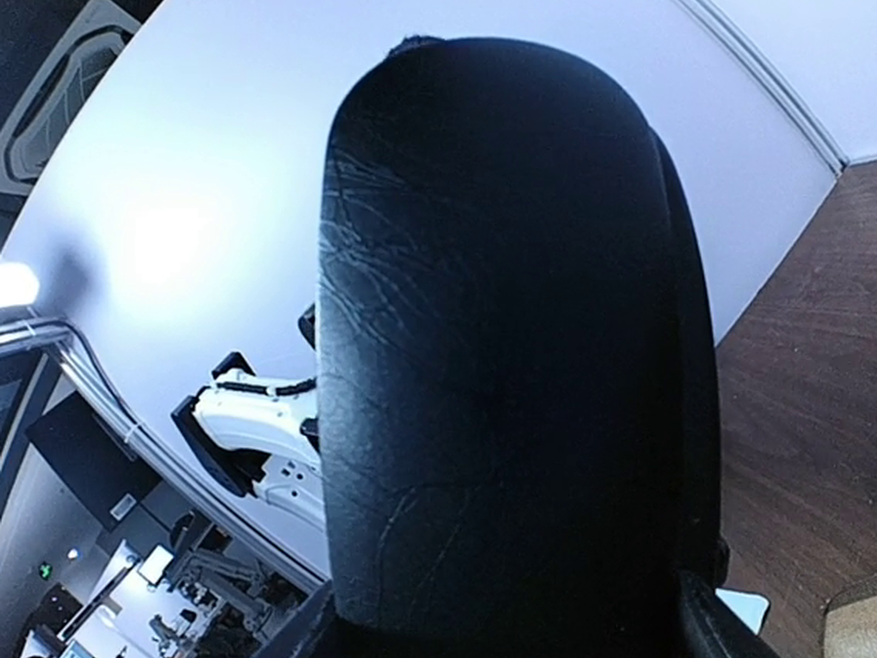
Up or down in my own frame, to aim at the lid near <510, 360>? Up
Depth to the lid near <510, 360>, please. Approximately 7.7 centimetres
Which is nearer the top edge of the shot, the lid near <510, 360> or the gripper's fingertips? The lid near <510, 360>
